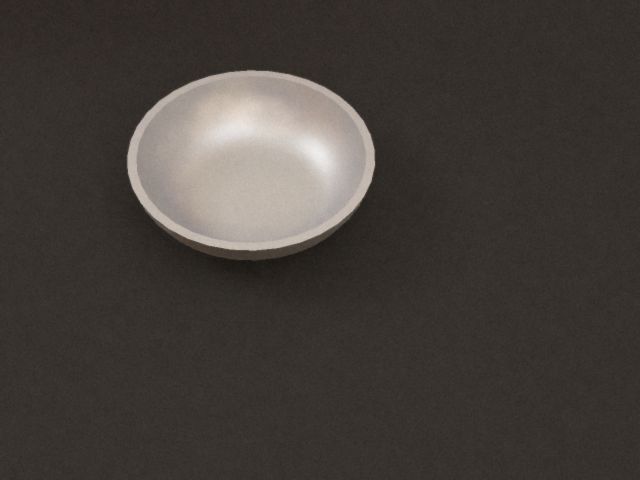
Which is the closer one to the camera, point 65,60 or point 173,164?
point 173,164

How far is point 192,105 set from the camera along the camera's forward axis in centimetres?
34.4

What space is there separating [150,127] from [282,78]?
0.168 feet

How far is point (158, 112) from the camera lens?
0.333 m

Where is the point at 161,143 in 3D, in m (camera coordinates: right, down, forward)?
(-0.056, -0.034, 0.337)

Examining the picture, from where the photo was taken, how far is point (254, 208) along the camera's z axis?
1.092ft

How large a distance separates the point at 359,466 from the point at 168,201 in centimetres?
11.2

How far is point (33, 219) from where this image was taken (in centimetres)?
33.2

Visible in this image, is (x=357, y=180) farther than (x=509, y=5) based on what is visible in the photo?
No

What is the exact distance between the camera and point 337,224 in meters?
0.304

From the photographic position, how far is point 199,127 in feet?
1.139

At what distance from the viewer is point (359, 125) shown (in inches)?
13.07

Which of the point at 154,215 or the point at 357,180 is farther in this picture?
the point at 357,180

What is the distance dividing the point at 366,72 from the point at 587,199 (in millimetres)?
102

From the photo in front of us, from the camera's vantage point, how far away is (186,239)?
30.0 cm

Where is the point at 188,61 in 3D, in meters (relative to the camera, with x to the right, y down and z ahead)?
(-0.053, -0.072, 0.386)

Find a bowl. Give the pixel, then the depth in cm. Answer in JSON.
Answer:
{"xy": [251, 164], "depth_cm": 34.6}

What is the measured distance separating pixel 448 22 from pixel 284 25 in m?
0.069
